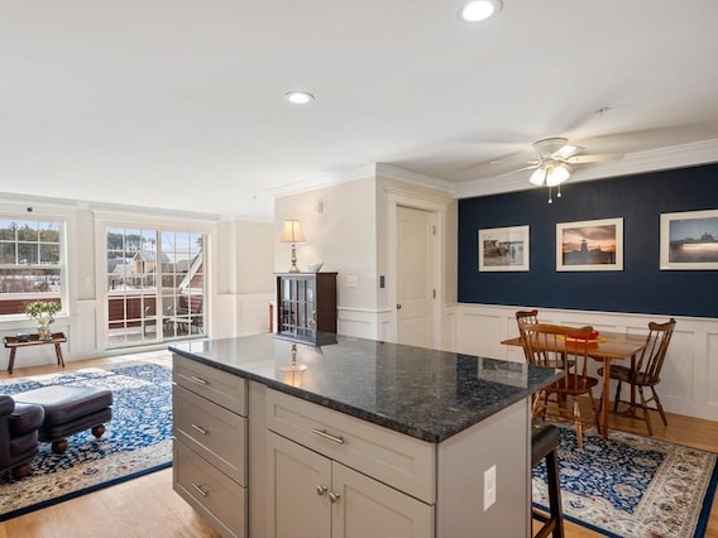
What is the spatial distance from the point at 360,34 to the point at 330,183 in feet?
9.03

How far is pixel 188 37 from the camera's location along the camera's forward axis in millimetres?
1901

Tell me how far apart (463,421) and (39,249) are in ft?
22.5

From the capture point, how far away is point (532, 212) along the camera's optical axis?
16.0 feet

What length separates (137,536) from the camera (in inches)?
84.1

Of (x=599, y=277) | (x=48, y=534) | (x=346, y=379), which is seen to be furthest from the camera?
(x=599, y=277)

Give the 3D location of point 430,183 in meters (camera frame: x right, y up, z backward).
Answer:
(0.83, 1.00, -4.91)

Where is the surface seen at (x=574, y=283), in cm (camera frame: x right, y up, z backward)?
(232, -16, -457)

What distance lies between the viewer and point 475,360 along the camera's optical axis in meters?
2.07

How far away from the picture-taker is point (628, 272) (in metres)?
4.24

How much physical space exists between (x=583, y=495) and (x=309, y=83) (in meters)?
2.95

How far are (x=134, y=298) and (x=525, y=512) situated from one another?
22.3ft

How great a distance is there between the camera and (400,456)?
124 cm

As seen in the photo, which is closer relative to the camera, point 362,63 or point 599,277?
point 362,63

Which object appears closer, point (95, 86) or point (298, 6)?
point (298, 6)

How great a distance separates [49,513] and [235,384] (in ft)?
5.08

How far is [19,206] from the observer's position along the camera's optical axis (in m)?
5.64

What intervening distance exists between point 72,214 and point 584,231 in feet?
22.6

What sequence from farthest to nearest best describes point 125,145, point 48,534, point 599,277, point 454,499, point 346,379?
point 599,277
point 125,145
point 48,534
point 346,379
point 454,499

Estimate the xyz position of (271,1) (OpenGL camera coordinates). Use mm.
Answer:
(-357, 1083, -1669)

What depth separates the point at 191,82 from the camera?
7.70ft

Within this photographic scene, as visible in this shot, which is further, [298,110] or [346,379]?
[298,110]

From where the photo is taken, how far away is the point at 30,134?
3.13 m
